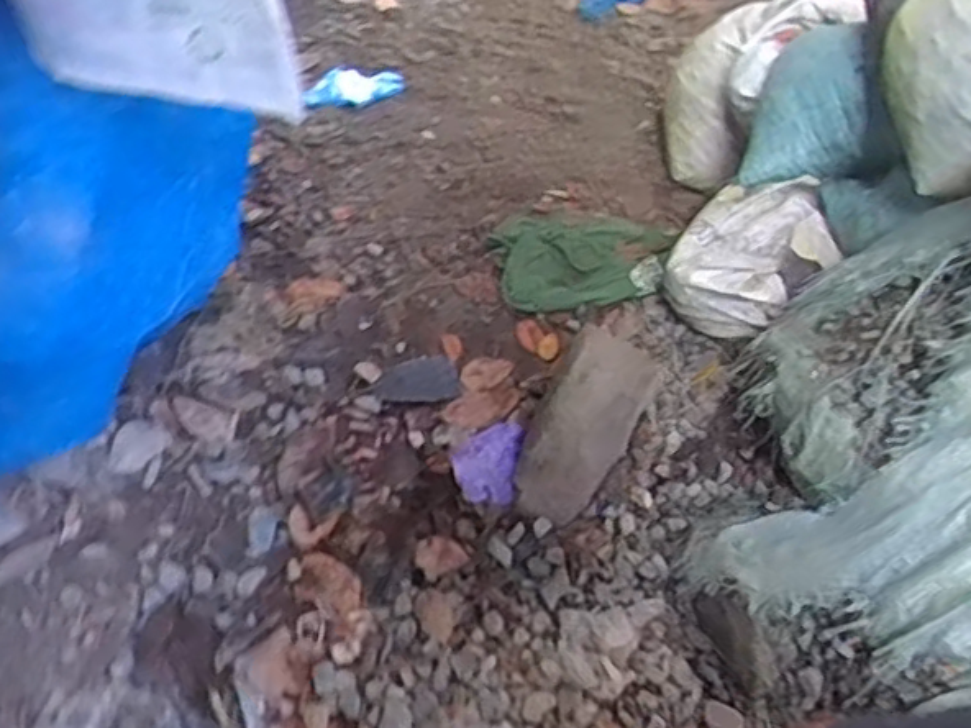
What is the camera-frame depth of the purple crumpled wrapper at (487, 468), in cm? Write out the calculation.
Edges: (498, 422), (498, 505)
True span parallel to the image plane ≈ 10.0 cm
Apparent span = 505 - 422 = 83 px
Focal length ≈ 920 px
Distance = focal length · true span / apparent span = 920 · 10.0 / 83 = 110.8 cm
